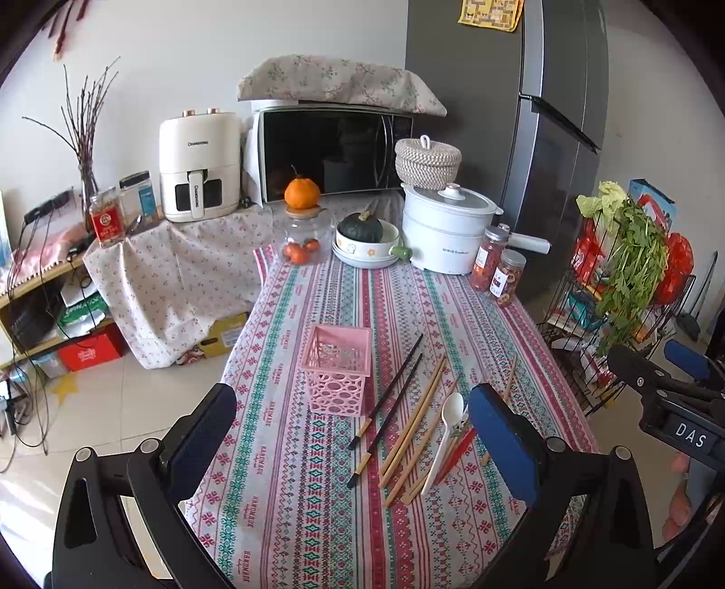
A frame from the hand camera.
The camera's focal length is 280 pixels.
Q1. Identify the one closer to the camera: point (214, 133) or point (312, 378). Use a full sentence.
A1. The nearer to the camera, of point (214, 133) and point (312, 378), is point (312, 378).

Q2. i need the depth for point (520, 400)
Use centimetres. Use a full sentence.
A2. From where the picture was taken, point (520, 400) is about 37.4 cm away.

Q3. From point (206, 295), how far is point (312, 378) in centimetres? Use a full sentence.
A3. Going straight from point (206, 295) to point (312, 378) covers 59.7 cm.

Q4. Which one is deeper in the image, point (267, 93) or point (421, 269)? Use a full sentence.
A4. Out of point (421, 269) and point (267, 93), the one further from the camera is point (421, 269).

Q5. Check whether the distance from the camera to point (345, 492) exceeds 50 cm. Return a boolean.
A5. False

Q6. So how far away from us is point (206, 295) in this picture in centimetres? Use a full sentence.
A6. Point (206, 295) lies at roughly 74.9 cm from the camera.

Q7. how far apart point (214, 133) and point (421, 269)
Use centimetres. Use a full sentence.
A7. The distance from point (214, 133) to point (421, 269) is 63.6 cm.

